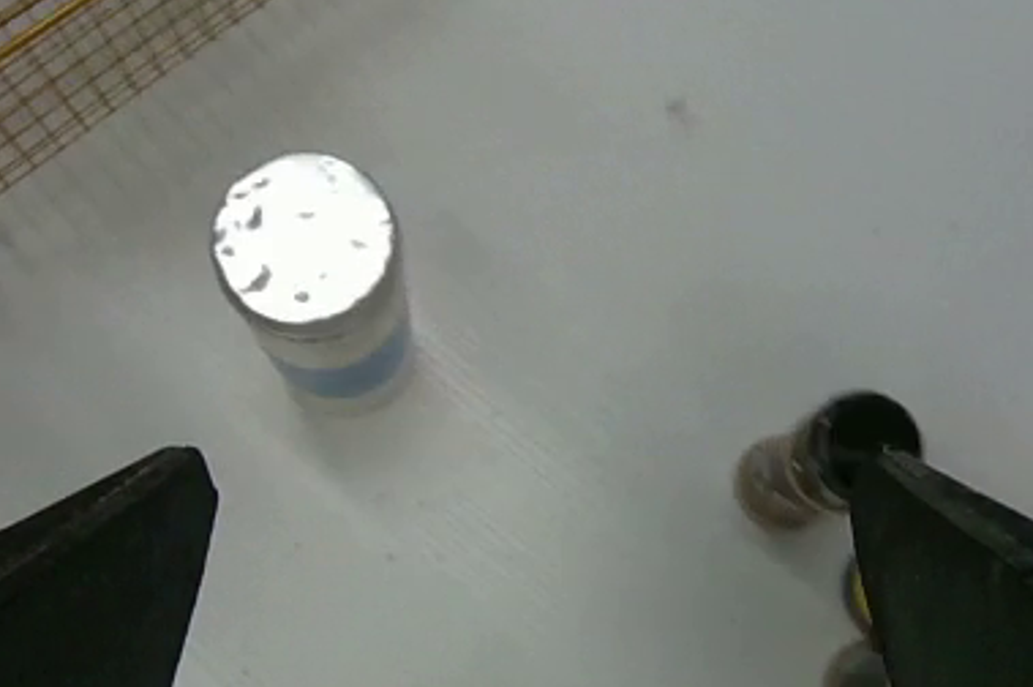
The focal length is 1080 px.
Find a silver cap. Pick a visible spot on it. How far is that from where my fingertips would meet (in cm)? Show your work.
Where the fingertips would meet: pixel (524, 471), depth ≈ 14.9 cm
Silver cap: pixel (301, 227), depth ≈ 32.9 cm
Forward = object depth - fingertip depth = 32.9 - 14.9 = 18.0 cm
Right of the fingertips ≈ -6.8 cm
Down from the fingertips ≈ -4.9 cm
Total distance = √(forward² + right² + down²) = √(18.0² + (-6.8)² + (-4.9)²) = 19.9 cm
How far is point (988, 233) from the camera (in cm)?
51.2
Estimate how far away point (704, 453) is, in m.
0.472
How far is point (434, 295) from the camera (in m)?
0.482
